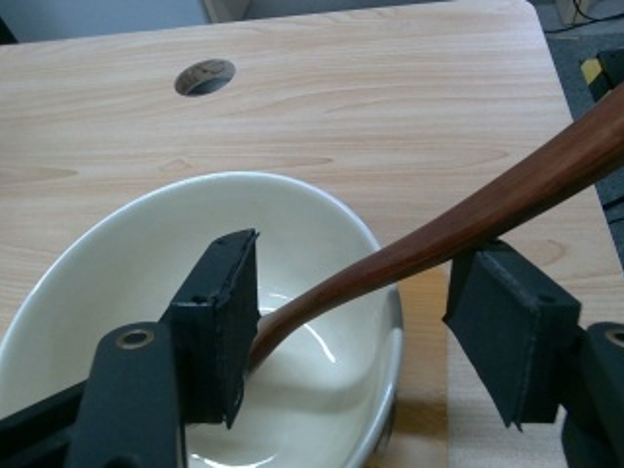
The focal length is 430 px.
The photo places the surface at (363, 182) at a depth of twenty-four centimetres.
From where the picture was taken, the surface at (299, 361) is about eighteen centimetres away.
In camera coordinates, the surface at (77, 262) has a depth of fifteen centimetres.
The range from the camera to the surface at (517, 346) is seven centimetres.
The surface at (568, 219) lies at roughly twenty centimetres from the camera.
The surface at (260, 188) is at a depth of sixteen centimetres.
The surface at (211, 431) lies at roughly seventeen centimetres from the camera.
